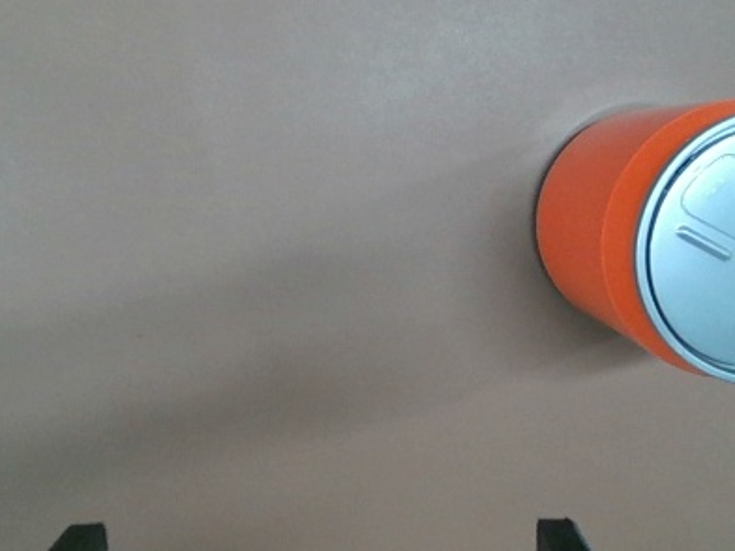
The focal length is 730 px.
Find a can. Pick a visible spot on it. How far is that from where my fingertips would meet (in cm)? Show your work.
Where the fingertips would meet: at (324, 531), depth ≈ 16.4 cm
Can: at (732, 231), depth ≈ 42.5 cm
Ahead = object depth - fingertip depth = 42.5 - 16.4 = 26.1 cm
Right of the fingertips ≈ 22.3 cm
Down from the fingertips ≈ -8.1 cm
Distance = √(ahead² + right² + down²) = √(26.1² + 22.3² + (-8.1)²) = 35.3 cm
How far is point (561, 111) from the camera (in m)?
0.608
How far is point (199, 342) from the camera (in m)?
0.633
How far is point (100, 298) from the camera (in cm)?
62.4
